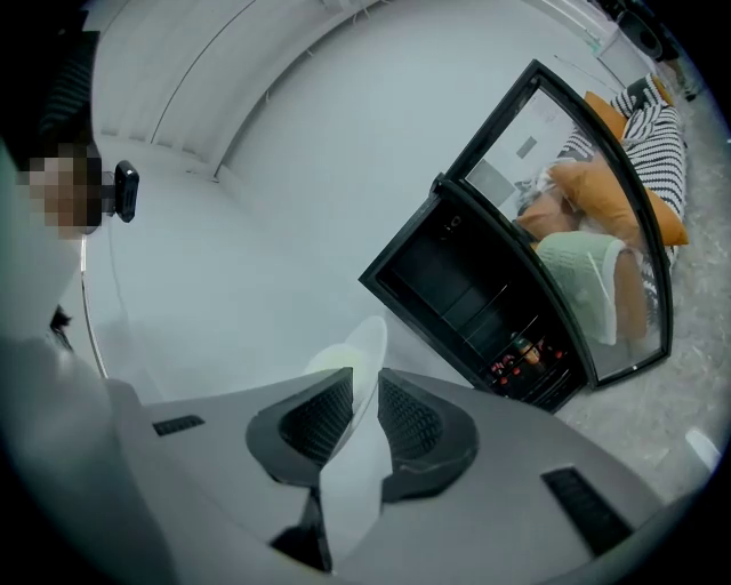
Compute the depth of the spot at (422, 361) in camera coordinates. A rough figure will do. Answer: Close to 98 centimeters.
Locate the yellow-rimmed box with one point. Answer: I don't see a yellow-rimmed box.
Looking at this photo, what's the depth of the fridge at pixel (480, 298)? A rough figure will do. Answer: Close to 70 centimeters.
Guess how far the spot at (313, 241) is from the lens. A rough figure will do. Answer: About 108 centimeters from the camera.
